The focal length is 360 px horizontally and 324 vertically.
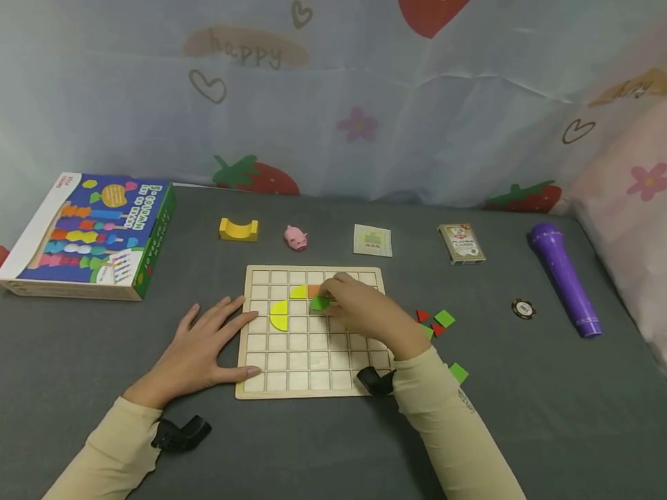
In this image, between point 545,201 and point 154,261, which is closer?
point 154,261

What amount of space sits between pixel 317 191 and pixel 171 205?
0.28 meters

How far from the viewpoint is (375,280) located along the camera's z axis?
1.947 feet

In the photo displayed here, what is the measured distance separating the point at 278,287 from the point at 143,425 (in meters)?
0.26

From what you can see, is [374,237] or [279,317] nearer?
[279,317]

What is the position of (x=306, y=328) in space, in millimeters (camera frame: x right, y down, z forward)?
(-40, 129, 528)

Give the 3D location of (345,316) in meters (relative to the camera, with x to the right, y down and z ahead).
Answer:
(0.015, 0.095, 0.457)

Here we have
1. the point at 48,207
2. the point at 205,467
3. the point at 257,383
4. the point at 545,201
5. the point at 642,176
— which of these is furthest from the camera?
the point at 545,201

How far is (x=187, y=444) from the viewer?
401 millimetres

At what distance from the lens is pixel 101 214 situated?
21.08 inches

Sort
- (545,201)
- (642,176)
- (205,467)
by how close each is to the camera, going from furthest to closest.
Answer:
1. (545,201)
2. (642,176)
3. (205,467)

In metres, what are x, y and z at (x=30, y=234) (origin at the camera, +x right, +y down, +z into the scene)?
(-0.431, -0.025, 0.497)

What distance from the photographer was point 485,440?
14.95 inches

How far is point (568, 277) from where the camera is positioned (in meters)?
0.63

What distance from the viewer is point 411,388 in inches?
15.54

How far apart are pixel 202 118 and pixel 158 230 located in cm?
20.7

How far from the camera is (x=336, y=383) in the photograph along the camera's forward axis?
489 mm

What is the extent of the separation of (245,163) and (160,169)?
0.525 ft

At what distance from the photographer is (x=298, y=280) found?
578 mm

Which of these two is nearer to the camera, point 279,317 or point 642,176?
point 279,317

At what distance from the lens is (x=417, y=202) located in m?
0.75

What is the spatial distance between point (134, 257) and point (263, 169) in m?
0.28

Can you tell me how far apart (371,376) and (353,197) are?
1.344 ft
